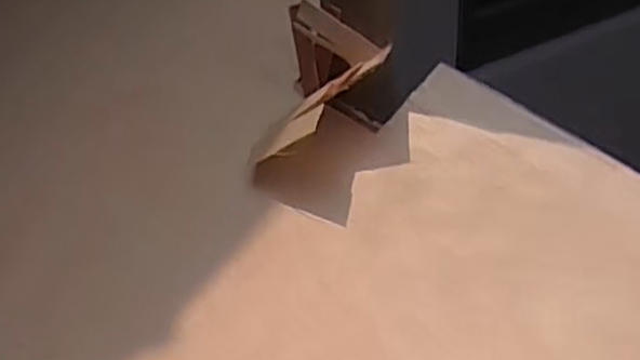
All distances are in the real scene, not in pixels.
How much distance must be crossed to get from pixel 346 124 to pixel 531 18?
4.298 feet

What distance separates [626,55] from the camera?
1868 millimetres

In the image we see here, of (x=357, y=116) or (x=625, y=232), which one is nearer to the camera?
(x=625, y=232)

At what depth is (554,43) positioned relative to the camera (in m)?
1.83

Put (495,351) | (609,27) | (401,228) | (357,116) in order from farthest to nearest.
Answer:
(609,27) → (357,116) → (401,228) → (495,351)

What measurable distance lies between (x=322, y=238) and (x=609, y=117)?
156.0 cm

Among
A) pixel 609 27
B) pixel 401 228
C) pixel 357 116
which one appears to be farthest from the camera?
pixel 609 27

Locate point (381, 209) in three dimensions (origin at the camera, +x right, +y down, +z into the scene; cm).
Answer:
(4.1, 2.0, 52.9)

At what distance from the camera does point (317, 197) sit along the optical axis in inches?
21.61

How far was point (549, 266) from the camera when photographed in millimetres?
466

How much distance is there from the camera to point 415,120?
55.3 cm

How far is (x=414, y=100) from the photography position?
56.2cm

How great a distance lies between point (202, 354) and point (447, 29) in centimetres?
104.2

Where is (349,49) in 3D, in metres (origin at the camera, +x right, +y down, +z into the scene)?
(0.021, -0.091, 0.544)

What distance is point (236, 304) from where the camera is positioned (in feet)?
1.74

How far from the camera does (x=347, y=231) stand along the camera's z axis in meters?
0.53

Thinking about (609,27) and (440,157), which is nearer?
(440,157)

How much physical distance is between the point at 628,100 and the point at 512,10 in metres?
0.42

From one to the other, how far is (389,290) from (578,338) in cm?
11.8

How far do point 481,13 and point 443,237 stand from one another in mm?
1265

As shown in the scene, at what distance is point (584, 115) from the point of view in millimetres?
1915

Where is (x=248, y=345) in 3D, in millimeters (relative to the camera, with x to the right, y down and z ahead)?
(-46, 107, 510)

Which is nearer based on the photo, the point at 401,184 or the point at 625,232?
the point at 625,232
